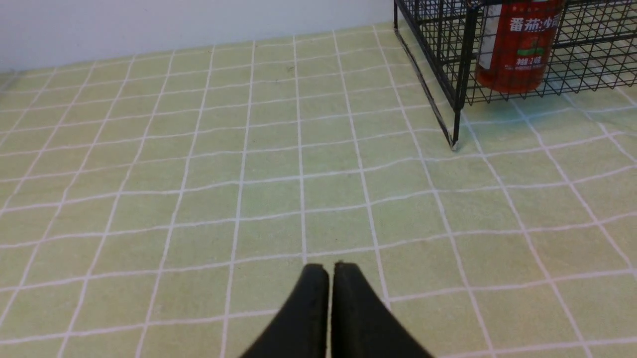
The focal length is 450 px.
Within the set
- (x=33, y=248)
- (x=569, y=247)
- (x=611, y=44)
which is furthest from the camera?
(x=611, y=44)

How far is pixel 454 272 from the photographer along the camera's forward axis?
0.904 ft

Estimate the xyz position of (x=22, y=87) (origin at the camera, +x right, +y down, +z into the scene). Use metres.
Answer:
(-0.341, -0.111, 0.517)

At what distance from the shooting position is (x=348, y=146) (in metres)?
0.378

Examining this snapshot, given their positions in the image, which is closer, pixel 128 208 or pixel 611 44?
pixel 128 208

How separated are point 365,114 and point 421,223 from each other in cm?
14.0

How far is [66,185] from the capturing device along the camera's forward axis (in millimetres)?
376

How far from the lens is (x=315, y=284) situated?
101mm

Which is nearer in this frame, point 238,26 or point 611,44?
point 611,44

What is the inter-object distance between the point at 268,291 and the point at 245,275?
0.069ft

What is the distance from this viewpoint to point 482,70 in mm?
344

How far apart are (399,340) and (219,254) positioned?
24.0 cm

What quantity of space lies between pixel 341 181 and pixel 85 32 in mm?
384

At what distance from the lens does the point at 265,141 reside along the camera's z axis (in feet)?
1.295

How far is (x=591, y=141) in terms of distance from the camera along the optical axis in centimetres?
35.1

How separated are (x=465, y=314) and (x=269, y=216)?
14.7 cm

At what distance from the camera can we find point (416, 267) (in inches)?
11.08

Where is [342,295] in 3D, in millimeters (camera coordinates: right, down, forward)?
(5, 24, 97)

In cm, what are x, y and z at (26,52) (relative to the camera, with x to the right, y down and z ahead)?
(-35.2, -15.9, 53.9)

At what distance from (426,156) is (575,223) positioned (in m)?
0.114

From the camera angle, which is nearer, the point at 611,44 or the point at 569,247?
the point at 569,247

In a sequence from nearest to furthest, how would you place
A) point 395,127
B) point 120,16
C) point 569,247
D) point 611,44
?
point 569,247
point 395,127
point 611,44
point 120,16

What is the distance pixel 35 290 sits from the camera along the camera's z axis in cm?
29.5
